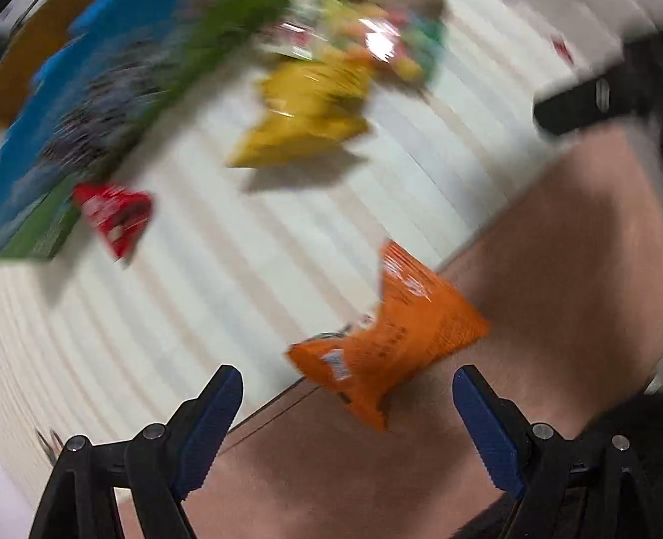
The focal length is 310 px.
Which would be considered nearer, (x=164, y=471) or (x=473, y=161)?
(x=164, y=471)

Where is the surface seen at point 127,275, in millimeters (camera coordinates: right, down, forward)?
(-157, 3, 198)

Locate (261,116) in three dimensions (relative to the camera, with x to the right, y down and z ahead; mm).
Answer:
(-49, -105, 188)

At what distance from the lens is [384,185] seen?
0.184 m

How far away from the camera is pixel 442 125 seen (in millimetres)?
174

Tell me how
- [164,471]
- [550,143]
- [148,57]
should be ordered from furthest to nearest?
[550,143], [148,57], [164,471]

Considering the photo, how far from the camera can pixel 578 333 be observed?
173 millimetres

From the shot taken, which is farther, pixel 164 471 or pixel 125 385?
pixel 125 385

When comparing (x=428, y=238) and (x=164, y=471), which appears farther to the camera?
(x=428, y=238)

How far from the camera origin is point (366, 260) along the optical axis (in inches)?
7.30

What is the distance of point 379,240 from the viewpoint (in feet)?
0.605

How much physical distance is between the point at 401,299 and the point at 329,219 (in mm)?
65

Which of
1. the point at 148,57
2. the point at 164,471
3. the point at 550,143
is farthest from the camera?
the point at 550,143

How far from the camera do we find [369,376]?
0.174m

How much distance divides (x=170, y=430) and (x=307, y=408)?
0.444 feet

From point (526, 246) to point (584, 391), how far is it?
5.46 inches

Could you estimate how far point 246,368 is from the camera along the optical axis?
7.62 inches

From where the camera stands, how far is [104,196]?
0.178 m

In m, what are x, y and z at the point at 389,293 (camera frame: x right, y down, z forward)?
(0.034, 0.014, 0.176)

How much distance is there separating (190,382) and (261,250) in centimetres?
11.1

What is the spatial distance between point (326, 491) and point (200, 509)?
0.417 feet

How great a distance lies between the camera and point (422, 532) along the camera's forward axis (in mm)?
182

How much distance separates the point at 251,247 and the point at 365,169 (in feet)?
0.286
